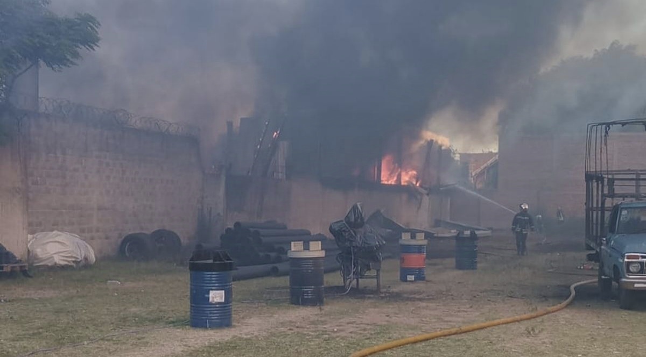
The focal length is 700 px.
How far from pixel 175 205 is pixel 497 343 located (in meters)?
14.8

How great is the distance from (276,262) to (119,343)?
981cm

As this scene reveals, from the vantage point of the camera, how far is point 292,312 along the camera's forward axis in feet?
34.5

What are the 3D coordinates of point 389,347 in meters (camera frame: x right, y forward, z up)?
(0.73, 7.74, -1.86)

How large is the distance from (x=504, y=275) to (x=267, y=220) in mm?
10096

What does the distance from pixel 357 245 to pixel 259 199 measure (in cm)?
1164

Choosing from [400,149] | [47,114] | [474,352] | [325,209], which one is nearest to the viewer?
[474,352]

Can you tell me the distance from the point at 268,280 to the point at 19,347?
7866 mm

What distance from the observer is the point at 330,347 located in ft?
25.7

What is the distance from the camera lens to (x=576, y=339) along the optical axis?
8516 millimetres

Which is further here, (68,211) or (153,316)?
(68,211)

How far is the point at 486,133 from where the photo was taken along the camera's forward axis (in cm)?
3703

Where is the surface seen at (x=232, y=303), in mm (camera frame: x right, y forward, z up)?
(-1472, 11453, -2043)

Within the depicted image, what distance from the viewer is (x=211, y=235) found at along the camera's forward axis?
2248 centimetres

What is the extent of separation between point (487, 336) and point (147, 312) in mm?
5000

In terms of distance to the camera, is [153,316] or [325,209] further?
[325,209]

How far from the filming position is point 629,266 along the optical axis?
1078 cm

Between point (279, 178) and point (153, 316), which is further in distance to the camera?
point (279, 178)

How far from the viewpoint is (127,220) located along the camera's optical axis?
19.6 metres

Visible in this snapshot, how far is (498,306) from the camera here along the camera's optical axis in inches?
447

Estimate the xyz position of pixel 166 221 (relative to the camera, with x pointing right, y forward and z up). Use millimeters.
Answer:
(-4714, 21078, -1286)

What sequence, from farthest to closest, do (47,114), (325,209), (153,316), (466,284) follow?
(325,209)
(47,114)
(466,284)
(153,316)

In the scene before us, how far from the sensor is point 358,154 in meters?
30.6
